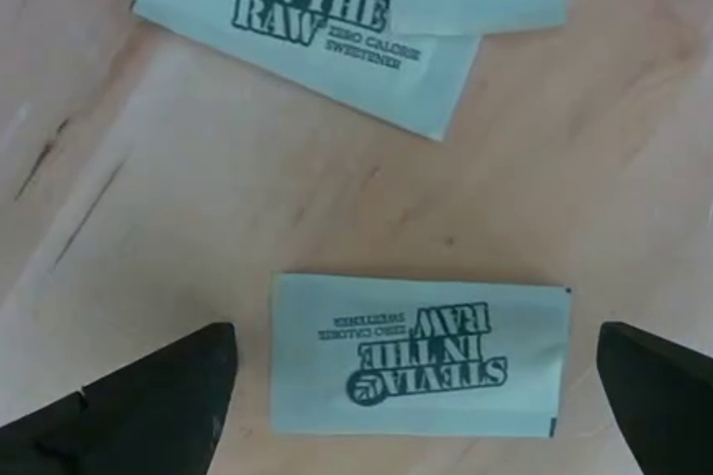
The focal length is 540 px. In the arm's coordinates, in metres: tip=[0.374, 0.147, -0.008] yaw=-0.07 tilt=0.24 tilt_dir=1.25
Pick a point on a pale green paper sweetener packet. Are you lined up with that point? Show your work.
Pale green paper sweetener packet: at (418, 359)
Where the gripper would land: (426, 349)
Gap right in the image ≈ -0.002 m
Gap up in the image ≈ -0.002 m
Image right, in the arm's axes = (cos(yaw), sin(yaw)) = (cos(-0.07), sin(-0.07)) = (0.998, -0.070)
Image up, in the arm's axes = (-sin(yaw), cos(yaw)) = (0.070, 0.998)
Move = gap right * image right + gap up * image up = -0.002 * (0.998, -0.070) + (-0.002) * (0.070, 0.998) = (-0.002, -0.002) m
Target = tip + move = (0.374, 0.147) + (-0.002, -0.002) = (0.372, 0.145) m
Distance to move = sqrt((-0.002)^2 + (-0.002)^2) = 0.003 m
Lined up (within 0.02 m)? 0.003 < 0.02, so yes
